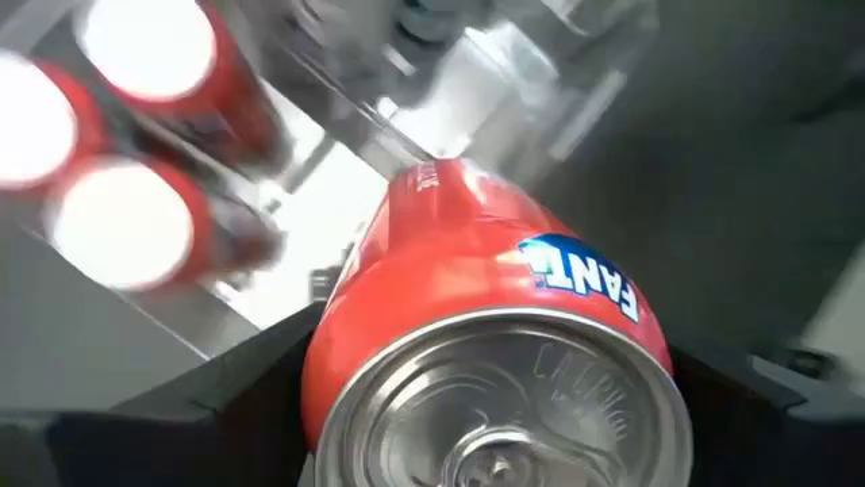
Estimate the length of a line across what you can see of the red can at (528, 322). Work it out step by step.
True span ≈ 5.7 cm
Edge pixels: (319, 322), (657, 322)
Span in pixels = 657 - 319 = 338 px
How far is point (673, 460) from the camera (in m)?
0.07
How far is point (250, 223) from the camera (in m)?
0.32
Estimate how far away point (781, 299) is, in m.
0.40
